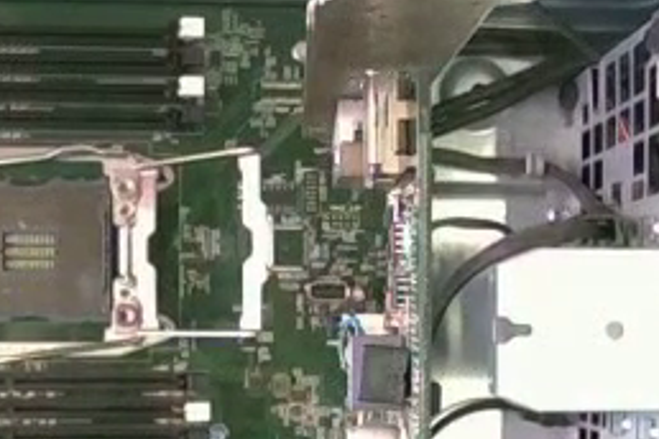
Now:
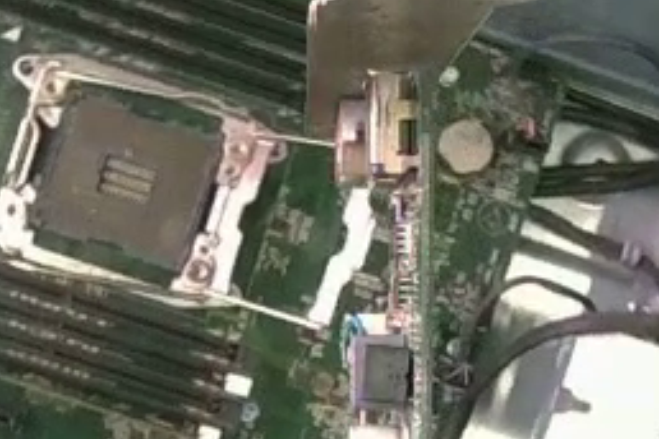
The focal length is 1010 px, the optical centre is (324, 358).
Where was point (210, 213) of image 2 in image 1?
[119, 256]
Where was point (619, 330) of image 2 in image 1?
[536, 245]
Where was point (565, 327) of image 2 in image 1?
[486, 258]
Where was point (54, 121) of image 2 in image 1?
out of view
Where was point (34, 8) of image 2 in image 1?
out of view
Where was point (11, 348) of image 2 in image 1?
out of view
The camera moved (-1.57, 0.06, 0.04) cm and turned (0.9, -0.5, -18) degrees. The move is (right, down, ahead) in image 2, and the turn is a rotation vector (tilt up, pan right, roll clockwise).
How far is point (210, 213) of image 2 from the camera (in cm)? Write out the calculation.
Same point in image 1: (119, 256)
Lens distortion: small
With the camera's turn undone = (119, 256) rotated by (-0.9, 0.5, 18) degrees = (167, 215)
Parallax in x = 167 - 210 = -43 px
Pixels from centre = 167 - 324 = -157 px
Depth = (focal length × move right - pixels from centre × move ahead) / parallax = (1010 × (-1.57) - (-157) × 0.04) / (-43) = (-1585.7 - (-6.28)) / (-43) = -1579.42 / (-43) = 36.7 cm
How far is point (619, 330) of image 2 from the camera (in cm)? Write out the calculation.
Same point in image 1: (536, 245)
Lens distortion: small
With the camera's turn undone = (536, 245) rotated by (-0.9, 0.5, 18) degrees = (567, 333)
Parallax in x = 567 - 619 = -52 px
Pixels from centre = 567 - 324 = 243 px
Depth = (focal length × move right - pixels from centre × move ahead) / parallax = (1010 × (-1.57) - 243 × 0.04) / (-52) = (-1585.7 - 9.72) / (-52) = -1595.42 / (-52) = 30.7 cm
